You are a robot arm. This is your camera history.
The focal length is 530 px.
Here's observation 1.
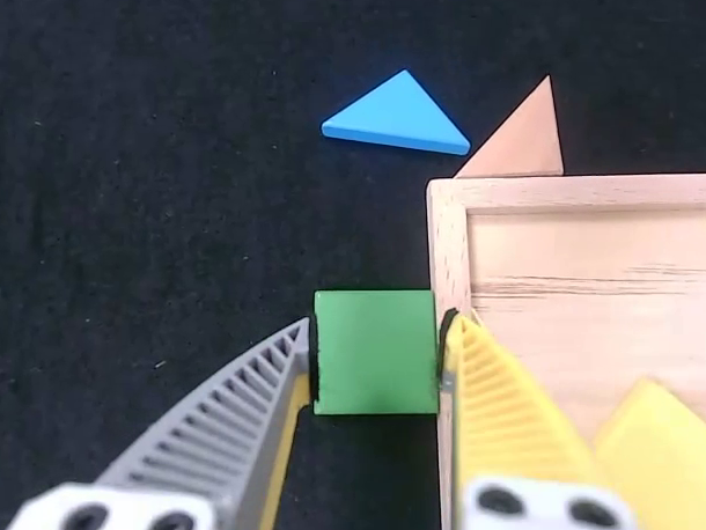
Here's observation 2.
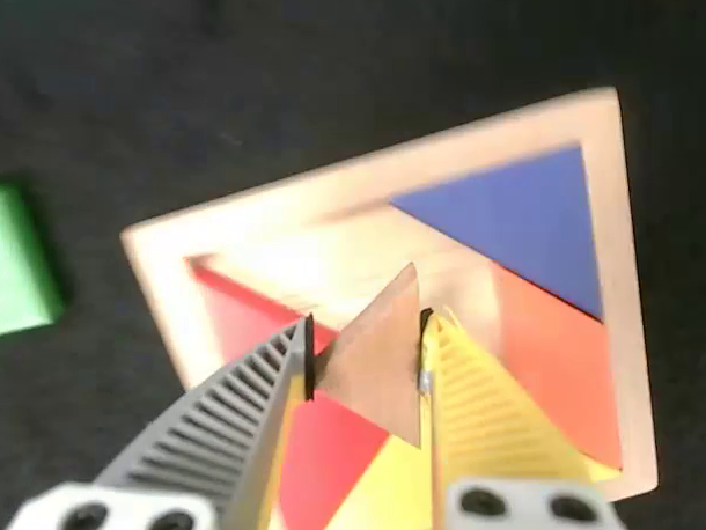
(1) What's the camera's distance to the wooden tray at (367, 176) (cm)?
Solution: Close to 13.2 cm.
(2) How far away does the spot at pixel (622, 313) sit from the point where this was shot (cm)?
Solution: 15.3 cm or so.
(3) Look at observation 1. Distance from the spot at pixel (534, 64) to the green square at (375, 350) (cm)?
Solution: I get 11.0 cm.
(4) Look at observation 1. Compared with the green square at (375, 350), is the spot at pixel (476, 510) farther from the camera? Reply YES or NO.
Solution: NO.
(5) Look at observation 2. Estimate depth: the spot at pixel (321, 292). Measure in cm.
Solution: Estimated at 14.8 cm.
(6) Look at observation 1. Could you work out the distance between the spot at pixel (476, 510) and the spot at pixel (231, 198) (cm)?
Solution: It's about 12.0 cm.
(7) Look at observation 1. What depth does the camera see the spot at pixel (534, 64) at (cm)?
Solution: 17.5 cm or so.
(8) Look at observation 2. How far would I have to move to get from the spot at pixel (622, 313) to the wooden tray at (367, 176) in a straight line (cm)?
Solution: It comes to 8.4 cm.
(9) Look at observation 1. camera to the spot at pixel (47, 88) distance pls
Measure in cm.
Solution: It's about 17.2 cm away.
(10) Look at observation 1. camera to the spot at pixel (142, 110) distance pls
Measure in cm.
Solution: Roughly 17.1 cm.
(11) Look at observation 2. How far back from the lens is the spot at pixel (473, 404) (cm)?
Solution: I'd estimate 10.2 cm.
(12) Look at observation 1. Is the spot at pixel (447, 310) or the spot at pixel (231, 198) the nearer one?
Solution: The spot at pixel (447, 310) is closer.
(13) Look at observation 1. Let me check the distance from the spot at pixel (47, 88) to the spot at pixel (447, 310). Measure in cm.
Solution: 14.8 cm or so.
